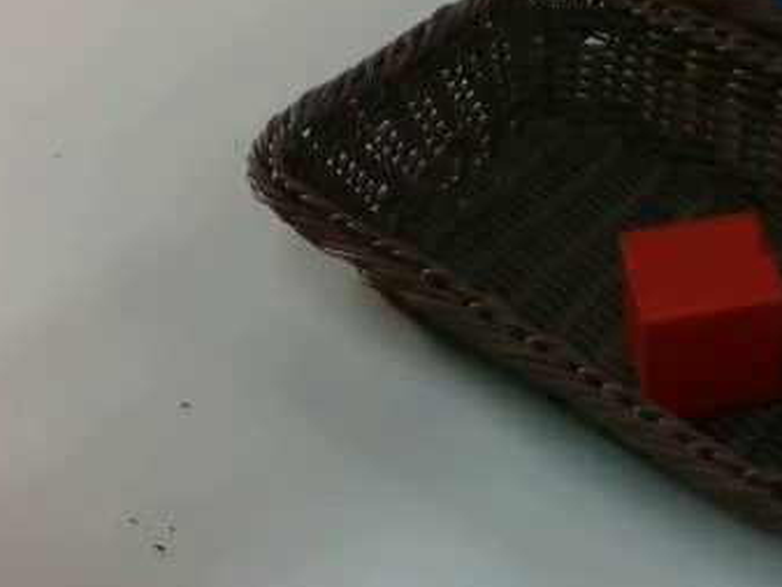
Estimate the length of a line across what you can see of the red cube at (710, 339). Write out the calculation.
Real size ≈ 6.8 cm
Edge pixels: (692, 220), (721, 408)
Size in the image = √((721 - 692)² + (408 - 220)²) = 190 px
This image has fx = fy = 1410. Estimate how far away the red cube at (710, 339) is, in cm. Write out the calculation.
Depth = focal length · real size / size in the image = 1410 · 6.8 / 190 = 50.5 cm
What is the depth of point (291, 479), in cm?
51.7
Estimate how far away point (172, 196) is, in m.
0.629
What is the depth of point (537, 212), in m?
0.591
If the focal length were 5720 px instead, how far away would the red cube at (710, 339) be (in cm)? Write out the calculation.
Depth = focal length · real size / size in the image = 5720 · 6.8 / 190 = 204.7 cm
